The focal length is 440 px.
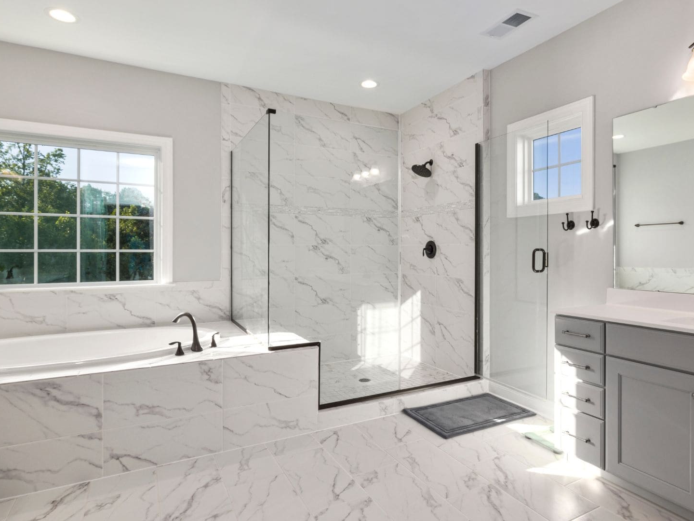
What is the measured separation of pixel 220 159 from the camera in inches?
151

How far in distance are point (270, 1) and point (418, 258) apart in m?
2.42

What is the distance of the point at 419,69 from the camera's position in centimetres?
341

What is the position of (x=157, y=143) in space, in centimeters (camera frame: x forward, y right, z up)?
(364, -149, 93)

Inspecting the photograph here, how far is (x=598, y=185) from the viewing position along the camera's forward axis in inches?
100.0

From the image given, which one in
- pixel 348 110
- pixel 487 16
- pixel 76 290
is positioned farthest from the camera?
pixel 348 110

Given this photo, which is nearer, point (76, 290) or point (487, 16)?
point (487, 16)

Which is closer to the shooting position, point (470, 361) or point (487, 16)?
point (487, 16)

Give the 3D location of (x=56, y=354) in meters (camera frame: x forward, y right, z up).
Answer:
(3.18, -1.96, -0.64)

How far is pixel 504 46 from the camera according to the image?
2.99m

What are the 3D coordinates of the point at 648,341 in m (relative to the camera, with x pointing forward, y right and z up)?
(1.79, 1.32, -0.36)

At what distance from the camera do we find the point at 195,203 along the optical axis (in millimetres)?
3760

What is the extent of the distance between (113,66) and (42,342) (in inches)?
81.2

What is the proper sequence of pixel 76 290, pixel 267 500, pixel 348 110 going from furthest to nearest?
1. pixel 348 110
2. pixel 76 290
3. pixel 267 500

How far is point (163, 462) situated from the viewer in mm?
2463

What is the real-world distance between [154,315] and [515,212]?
2889 millimetres

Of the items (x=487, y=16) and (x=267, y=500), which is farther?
(x=487, y=16)

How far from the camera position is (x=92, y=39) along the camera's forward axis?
3.09 metres

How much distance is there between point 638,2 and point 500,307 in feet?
6.82

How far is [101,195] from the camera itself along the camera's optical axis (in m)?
3.60

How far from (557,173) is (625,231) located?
62 cm

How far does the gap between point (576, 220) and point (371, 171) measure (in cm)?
144

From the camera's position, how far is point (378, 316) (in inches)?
130
